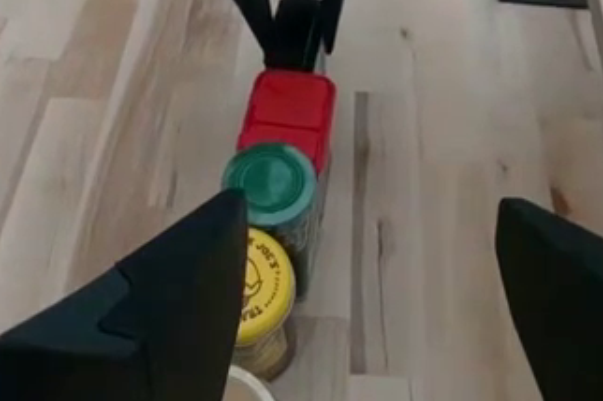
Query: For this image, determine the depth of the lid @ column 268, row 291. Use millimeters. Tell me briefly.
Result: 254 mm or so.
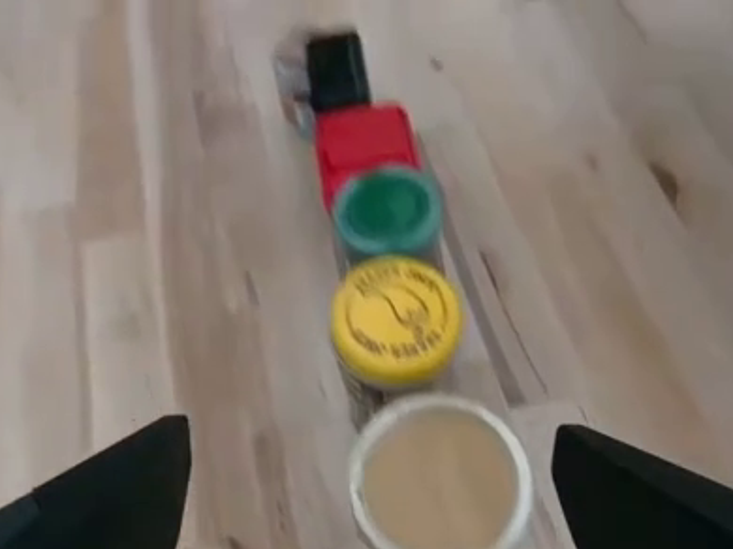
Query: For this image, determine the depth of the yellow-lidded jar. Use millimeters. Tell me briefly.
Result: 223 mm or so.
